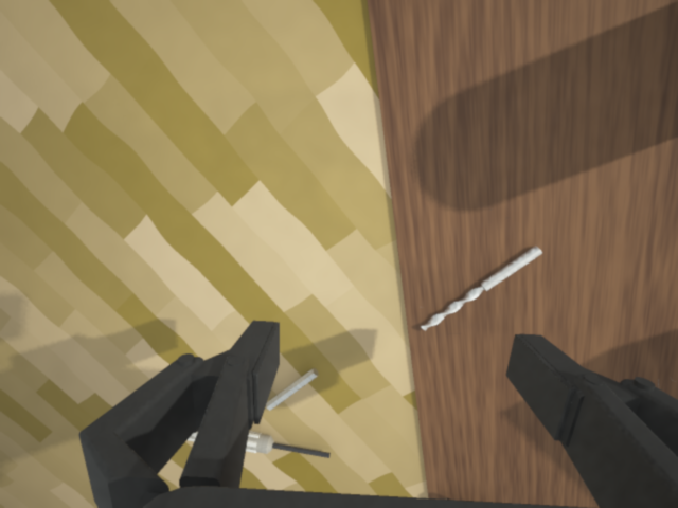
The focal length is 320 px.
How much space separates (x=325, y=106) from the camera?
0.150m

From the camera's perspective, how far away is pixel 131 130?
167 millimetres

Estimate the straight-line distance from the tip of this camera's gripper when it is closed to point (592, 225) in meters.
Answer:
0.113

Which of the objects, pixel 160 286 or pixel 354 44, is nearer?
pixel 354 44

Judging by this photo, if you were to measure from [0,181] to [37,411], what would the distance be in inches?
7.25

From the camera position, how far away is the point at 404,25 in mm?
134

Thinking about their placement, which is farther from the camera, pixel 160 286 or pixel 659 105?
pixel 160 286

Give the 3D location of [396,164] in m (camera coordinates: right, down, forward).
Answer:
(0.028, -0.043, 0.153)

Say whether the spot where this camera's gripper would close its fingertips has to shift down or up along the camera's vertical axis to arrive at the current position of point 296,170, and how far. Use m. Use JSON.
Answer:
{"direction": "up", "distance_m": 0.081}

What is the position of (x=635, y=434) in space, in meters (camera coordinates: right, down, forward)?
(0.070, 0.043, 0.075)

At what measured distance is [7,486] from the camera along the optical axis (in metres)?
0.291

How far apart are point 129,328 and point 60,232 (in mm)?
73

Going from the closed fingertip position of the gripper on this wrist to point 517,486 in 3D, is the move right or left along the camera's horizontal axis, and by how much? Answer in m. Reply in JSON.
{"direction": "right", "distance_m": 0.095}

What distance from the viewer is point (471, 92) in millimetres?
139

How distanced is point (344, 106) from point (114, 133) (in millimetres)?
125

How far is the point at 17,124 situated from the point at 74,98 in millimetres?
41

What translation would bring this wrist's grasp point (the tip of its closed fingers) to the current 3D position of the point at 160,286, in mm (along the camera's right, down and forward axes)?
(-134, -18, 69)

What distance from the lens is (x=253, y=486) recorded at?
0.245m

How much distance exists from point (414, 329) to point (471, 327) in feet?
0.102

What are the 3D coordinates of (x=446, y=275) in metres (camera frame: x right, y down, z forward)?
(0.057, 0.012, 0.167)

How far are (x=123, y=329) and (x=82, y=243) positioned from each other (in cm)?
6.1

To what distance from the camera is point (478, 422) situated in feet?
0.640

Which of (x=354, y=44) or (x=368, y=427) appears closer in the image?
(x=354, y=44)

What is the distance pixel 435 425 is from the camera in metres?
0.200

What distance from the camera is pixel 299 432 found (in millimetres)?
220
